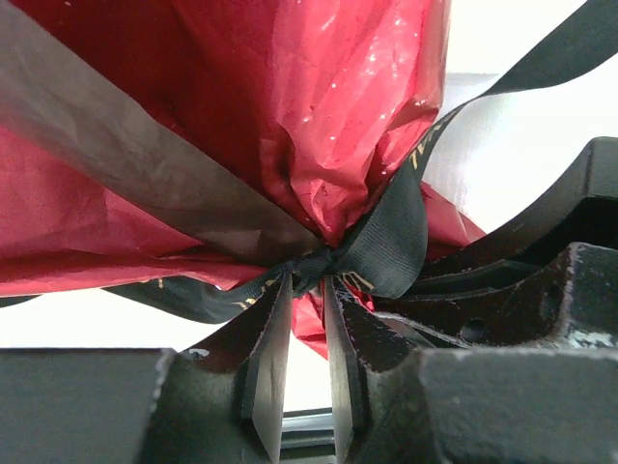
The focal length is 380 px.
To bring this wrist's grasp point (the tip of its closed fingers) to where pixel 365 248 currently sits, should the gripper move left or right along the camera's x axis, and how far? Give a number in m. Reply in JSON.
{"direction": "right", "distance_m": 0.024}

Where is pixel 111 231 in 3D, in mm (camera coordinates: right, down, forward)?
(-73, -3, 147)

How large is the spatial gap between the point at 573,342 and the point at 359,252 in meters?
0.076

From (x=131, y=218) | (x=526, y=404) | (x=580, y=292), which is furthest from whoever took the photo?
(x=131, y=218)

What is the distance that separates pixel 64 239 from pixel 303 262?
0.288 ft

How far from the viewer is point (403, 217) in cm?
14.2

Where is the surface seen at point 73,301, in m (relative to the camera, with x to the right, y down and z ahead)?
(-0.139, 0.037, 0.232)

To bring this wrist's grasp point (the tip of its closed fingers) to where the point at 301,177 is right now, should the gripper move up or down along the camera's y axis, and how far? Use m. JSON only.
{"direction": "up", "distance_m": 0.036}

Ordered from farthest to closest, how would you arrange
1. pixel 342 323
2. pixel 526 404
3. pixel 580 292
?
1. pixel 342 323
2. pixel 580 292
3. pixel 526 404

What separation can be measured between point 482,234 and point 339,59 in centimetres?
13.8

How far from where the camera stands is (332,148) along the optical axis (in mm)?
111

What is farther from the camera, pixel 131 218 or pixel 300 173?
pixel 131 218

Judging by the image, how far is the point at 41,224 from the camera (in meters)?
0.136

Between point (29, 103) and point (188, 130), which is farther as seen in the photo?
point (188, 130)

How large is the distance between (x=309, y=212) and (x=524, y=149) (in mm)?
119

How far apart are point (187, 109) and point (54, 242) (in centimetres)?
6.9

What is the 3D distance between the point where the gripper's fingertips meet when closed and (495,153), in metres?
0.113

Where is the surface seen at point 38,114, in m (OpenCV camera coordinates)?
(-0.062, -0.029, 0.090)

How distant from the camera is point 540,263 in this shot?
110 millimetres

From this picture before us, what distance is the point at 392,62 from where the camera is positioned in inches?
3.89

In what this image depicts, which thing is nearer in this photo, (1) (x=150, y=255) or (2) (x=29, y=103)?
(2) (x=29, y=103)

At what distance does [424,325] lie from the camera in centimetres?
13.9

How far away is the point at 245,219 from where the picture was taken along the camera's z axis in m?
0.136

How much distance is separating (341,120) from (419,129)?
0.033 meters

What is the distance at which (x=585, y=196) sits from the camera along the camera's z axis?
0.089m

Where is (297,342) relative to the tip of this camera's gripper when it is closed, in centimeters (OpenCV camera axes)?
(-0.2, 5.1, 10.5)

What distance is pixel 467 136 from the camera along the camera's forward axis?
0.571ft
